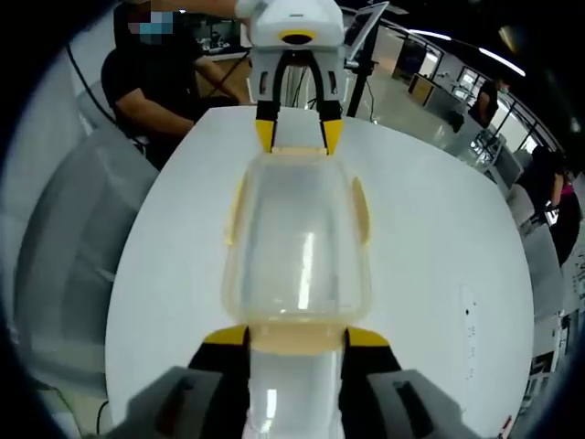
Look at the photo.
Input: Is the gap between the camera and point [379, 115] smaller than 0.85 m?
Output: no
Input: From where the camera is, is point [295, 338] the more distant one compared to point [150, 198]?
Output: no
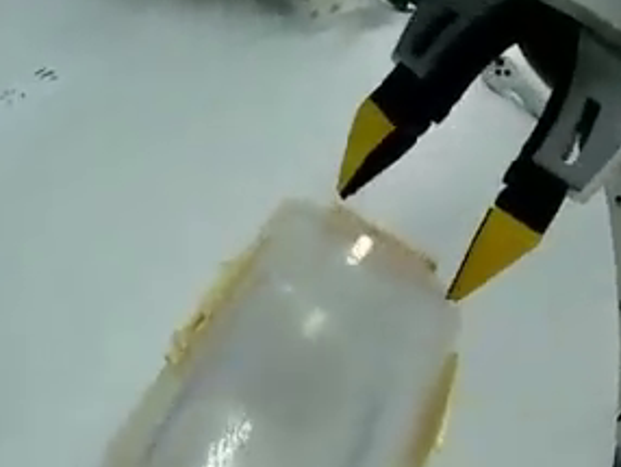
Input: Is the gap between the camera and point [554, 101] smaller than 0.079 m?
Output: no
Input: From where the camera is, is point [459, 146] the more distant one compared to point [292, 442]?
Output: yes
